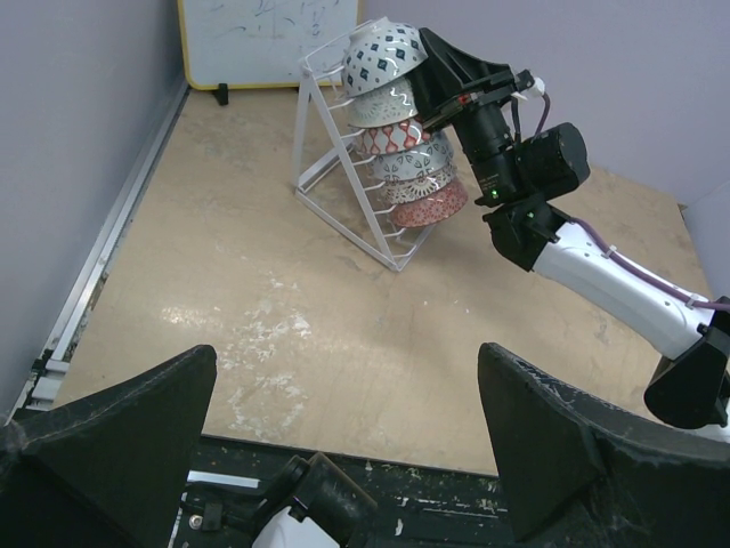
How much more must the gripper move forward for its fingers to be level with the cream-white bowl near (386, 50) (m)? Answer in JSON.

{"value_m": 0.435}

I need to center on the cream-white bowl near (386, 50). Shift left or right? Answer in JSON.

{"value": "right"}

